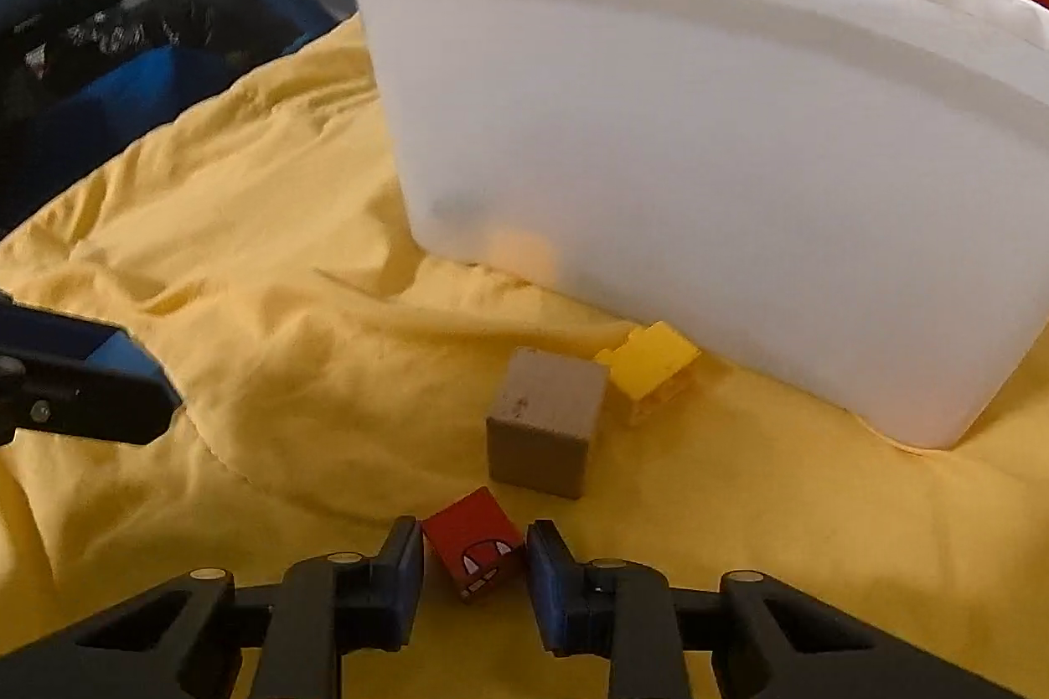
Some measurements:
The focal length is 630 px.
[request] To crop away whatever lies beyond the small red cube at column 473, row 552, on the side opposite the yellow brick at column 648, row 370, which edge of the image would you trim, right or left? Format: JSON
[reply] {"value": "left"}
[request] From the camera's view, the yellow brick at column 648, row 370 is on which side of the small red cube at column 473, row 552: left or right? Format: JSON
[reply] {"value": "right"}
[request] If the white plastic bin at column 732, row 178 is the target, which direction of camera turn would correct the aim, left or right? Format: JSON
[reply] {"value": "right"}
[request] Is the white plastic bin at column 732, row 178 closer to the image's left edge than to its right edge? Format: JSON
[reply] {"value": "no"}
